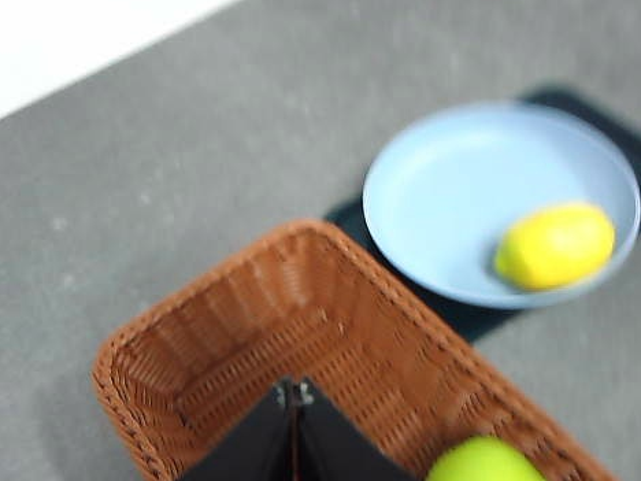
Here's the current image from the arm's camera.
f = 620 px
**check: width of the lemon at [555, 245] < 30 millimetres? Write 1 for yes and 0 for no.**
0

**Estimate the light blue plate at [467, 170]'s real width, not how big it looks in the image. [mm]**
approx. 201 millimetres

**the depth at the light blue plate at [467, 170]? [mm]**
approx. 535 millimetres

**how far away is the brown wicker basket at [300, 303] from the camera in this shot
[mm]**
approx. 473 millimetres

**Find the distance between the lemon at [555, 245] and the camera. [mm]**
approx. 412 millimetres

